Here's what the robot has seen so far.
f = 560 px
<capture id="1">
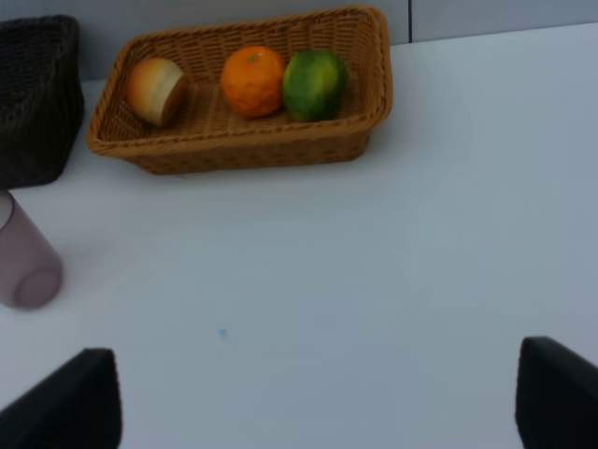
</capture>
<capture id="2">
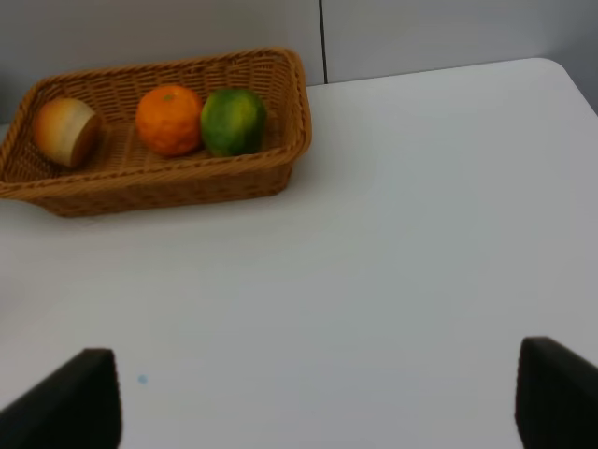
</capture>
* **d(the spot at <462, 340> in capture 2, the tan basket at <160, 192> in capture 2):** 30.1 cm
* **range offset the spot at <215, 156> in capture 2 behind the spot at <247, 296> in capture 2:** 9.4 cm
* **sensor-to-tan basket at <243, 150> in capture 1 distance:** 54.7 cm
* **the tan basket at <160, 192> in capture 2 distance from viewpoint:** 53.4 cm
